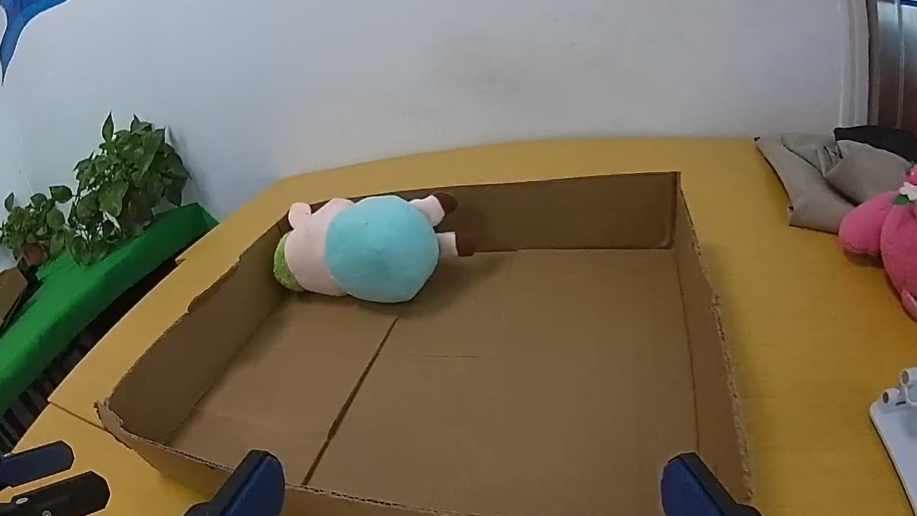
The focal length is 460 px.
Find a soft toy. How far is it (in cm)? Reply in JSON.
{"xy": [377, 249], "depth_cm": 39.5}
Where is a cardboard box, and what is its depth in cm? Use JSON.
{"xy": [509, 414], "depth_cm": 31.4}
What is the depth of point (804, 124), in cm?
67.8
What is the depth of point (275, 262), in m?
0.47
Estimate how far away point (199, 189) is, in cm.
115.9
